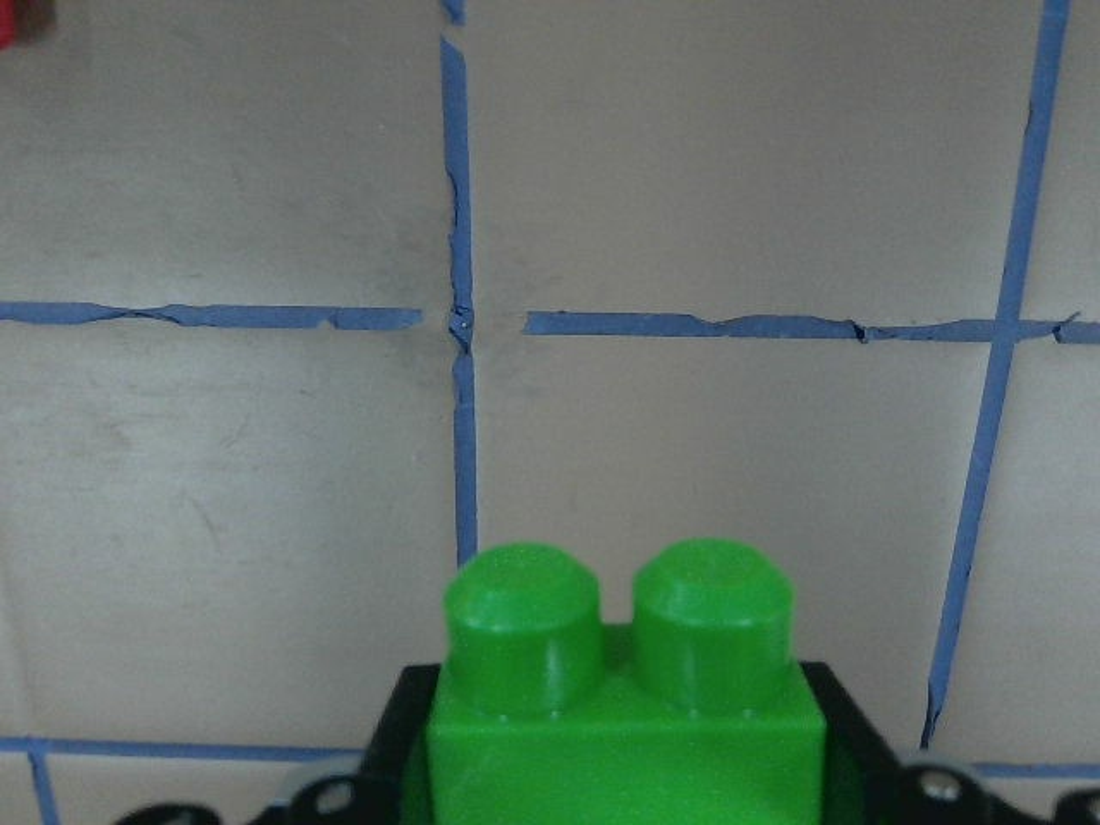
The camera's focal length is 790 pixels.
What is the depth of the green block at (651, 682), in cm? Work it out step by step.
Real size ≈ 6.2 cm
Edges: (440, 682), (805, 682)
Size in pixels = 805 − 440 = 365 px
Depth = focal length × real size / size in pixels = 790 × 6.2 / 365 = 13.4 cm
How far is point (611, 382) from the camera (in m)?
0.360
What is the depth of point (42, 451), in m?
0.377
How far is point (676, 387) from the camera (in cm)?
36.0
